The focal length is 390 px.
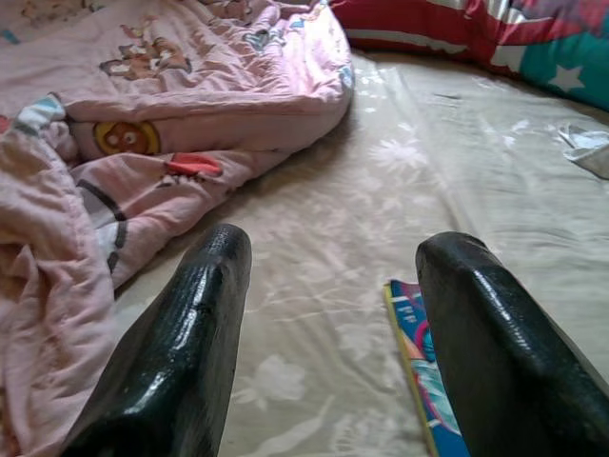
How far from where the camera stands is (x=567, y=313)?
40.5cm

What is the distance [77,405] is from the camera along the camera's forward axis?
25.5cm

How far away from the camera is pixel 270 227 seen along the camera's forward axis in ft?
1.523

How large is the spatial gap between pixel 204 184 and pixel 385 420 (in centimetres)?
30.8

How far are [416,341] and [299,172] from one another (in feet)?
0.979

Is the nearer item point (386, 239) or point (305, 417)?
point (305, 417)

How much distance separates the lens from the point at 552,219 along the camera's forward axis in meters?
0.538

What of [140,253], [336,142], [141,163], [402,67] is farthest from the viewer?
[402,67]

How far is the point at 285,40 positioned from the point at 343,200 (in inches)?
21.83

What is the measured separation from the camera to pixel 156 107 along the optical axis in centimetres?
47.0

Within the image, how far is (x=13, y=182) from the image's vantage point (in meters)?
0.333

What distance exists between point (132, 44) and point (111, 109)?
462 mm

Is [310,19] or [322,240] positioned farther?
[310,19]

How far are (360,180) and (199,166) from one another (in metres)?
0.231

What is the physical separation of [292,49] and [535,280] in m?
0.671

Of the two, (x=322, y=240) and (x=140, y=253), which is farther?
(x=322, y=240)

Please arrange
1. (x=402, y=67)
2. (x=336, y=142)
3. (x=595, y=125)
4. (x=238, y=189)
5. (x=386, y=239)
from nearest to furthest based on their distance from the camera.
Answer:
1. (x=386, y=239)
2. (x=238, y=189)
3. (x=336, y=142)
4. (x=595, y=125)
5. (x=402, y=67)

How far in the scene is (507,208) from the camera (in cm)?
54.4

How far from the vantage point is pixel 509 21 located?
33.42 inches

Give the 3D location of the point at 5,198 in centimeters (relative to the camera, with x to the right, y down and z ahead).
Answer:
(-25.2, -2.7, 31.7)

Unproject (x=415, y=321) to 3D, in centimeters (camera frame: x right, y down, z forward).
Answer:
(10.4, 8.7, 36.5)

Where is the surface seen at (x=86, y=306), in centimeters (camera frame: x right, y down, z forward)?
(-17.0, 5.8, 29.2)

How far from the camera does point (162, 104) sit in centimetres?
47.2
